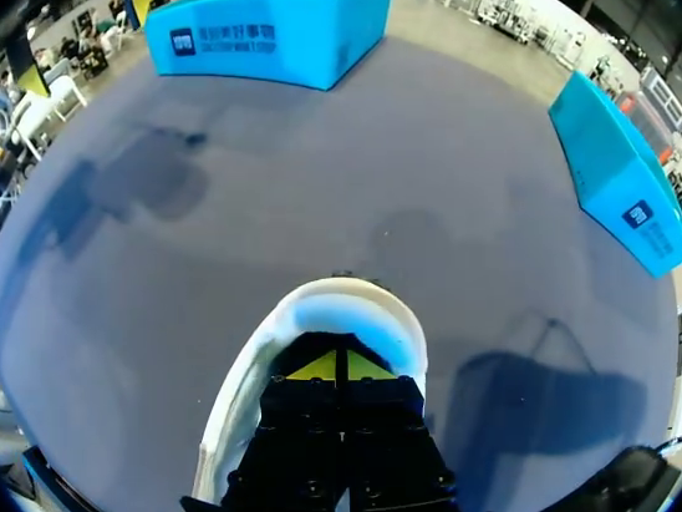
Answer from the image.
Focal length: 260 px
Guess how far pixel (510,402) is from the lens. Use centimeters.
16.5 cm
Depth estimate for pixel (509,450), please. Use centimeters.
14.7 cm
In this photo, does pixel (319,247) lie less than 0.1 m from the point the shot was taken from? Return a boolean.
false
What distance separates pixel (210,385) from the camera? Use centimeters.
15.7 cm
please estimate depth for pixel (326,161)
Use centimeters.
24.4 cm
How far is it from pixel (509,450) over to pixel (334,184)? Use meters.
0.296 m
